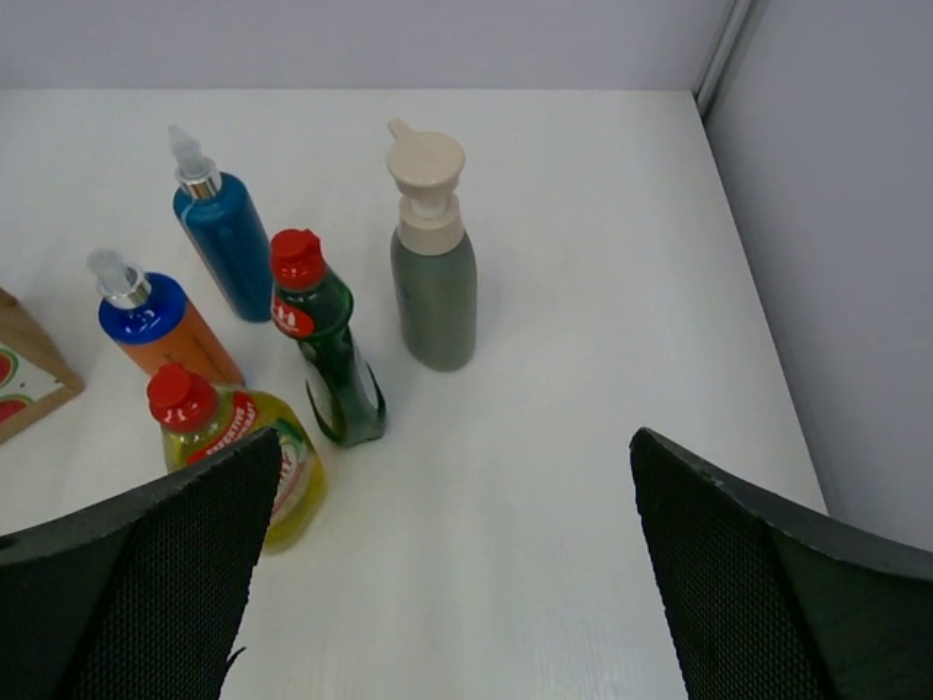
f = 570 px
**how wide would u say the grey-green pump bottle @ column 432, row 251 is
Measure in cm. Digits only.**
5.7

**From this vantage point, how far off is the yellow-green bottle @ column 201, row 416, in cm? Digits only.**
28.3

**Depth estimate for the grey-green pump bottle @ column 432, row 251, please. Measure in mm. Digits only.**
393

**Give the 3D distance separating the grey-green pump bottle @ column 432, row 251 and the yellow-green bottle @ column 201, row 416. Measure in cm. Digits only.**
18.5

